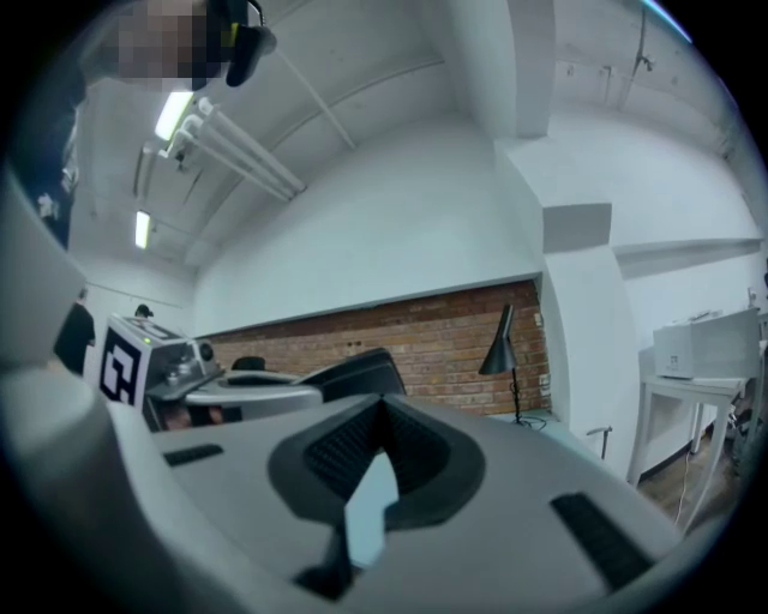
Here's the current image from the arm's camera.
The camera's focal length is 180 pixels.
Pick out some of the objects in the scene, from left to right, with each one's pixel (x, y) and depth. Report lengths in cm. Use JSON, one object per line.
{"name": "black office chair", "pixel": [244, 362], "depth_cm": 107.0}
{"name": "black desk lamp", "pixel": [501, 357], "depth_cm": 55.4}

